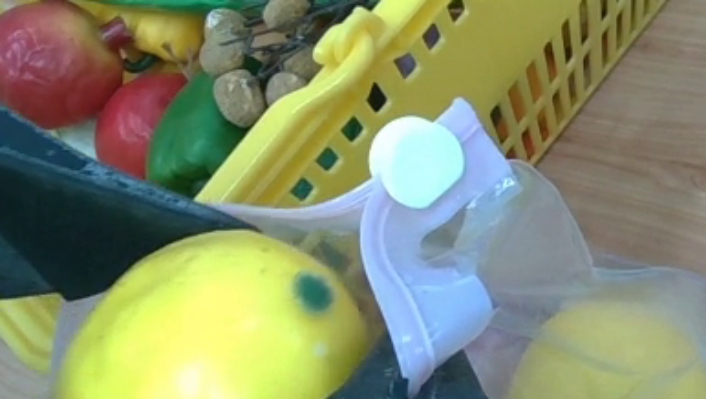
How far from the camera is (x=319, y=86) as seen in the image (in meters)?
0.265

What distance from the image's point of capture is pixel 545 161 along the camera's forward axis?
492 millimetres

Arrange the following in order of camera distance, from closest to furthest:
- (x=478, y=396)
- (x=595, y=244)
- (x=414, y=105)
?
(x=478, y=396) < (x=414, y=105) < (x=595, y=244)

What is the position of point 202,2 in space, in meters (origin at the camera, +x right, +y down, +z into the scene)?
(-0.080, -0.107, 0.449)

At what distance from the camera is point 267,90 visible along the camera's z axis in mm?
399

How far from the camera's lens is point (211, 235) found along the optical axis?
0.530 ft

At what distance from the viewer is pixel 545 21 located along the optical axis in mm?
373

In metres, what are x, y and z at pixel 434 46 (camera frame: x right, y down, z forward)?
(0.033, -0.059, 0.309)

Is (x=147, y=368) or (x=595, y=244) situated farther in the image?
(x=595, y=244)

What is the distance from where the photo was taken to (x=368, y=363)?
123mm

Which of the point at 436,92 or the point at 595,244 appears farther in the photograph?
the point at 595,244

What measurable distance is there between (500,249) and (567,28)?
0.277 m

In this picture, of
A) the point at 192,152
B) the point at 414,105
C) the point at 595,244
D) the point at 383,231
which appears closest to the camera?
the point at 383,231

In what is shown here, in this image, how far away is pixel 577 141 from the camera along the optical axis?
0.488m

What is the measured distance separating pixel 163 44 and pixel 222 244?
0.354m

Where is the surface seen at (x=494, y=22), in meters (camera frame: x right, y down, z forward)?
(0.062, -0.076, 0.337)

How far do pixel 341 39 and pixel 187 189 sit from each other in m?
0.180

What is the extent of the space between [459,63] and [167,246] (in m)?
0.198

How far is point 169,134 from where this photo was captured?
41.9cm

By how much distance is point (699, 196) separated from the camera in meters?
0.442

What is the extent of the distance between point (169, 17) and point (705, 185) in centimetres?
33.1

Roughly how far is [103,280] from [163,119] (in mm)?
253

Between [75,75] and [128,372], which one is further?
[75,75]
